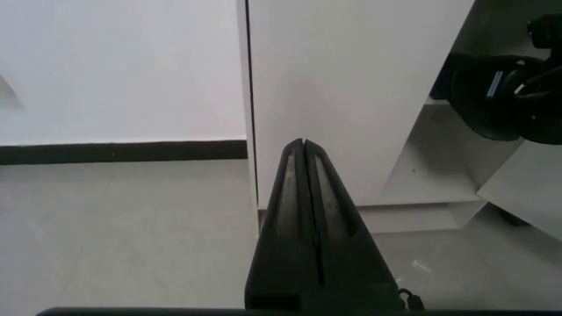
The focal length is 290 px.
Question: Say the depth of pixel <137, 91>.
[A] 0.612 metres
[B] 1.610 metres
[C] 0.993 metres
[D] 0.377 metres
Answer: A

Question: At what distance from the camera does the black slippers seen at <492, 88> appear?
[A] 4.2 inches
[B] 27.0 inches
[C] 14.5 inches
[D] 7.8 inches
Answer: C

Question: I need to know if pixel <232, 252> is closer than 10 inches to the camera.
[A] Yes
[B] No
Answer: B

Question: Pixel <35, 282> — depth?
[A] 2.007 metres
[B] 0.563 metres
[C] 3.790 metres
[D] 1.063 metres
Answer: B

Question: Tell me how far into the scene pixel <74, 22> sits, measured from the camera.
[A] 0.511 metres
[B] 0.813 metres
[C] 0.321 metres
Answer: A

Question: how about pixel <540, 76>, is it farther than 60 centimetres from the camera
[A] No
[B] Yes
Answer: A

